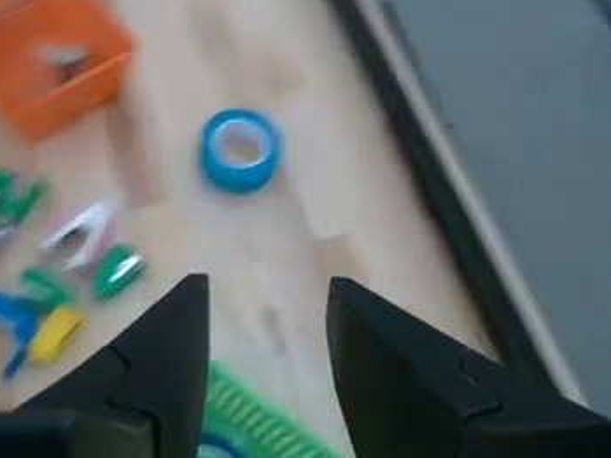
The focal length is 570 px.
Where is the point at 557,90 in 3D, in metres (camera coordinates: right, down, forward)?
(0.721, -0.408, 1.763)

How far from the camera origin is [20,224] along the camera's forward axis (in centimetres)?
38.1

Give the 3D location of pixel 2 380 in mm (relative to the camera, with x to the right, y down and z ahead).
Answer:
(-192, 97, 340)

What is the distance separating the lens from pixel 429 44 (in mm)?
1739

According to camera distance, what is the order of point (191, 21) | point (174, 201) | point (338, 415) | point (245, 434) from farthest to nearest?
1. point (191, 21)
2. point (174, 201)
3. point (338, 415)
4. point (245, 434)

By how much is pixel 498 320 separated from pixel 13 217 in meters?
0.346

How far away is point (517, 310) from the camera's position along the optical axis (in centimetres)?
42.6

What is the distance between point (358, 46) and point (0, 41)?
30.7cm

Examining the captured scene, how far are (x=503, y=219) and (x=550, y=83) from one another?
0.515 metres

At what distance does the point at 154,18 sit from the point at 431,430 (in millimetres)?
486

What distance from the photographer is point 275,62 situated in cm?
49.0

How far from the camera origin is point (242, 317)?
393 mm

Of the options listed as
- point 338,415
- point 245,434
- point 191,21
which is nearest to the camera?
point 245,434

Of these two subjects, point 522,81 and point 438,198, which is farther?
point 522,81

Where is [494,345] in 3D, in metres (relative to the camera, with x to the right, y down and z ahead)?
(0.129, 0.081, 0.426)

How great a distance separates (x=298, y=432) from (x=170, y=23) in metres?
0.355

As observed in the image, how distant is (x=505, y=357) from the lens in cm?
42.1

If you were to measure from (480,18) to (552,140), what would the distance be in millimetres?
457

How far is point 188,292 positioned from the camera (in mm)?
94

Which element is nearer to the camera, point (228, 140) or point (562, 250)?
point (228, 140)

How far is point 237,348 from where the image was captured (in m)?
0.384

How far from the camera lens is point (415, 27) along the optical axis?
1759 millimetres

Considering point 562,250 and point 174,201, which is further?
point 562,250
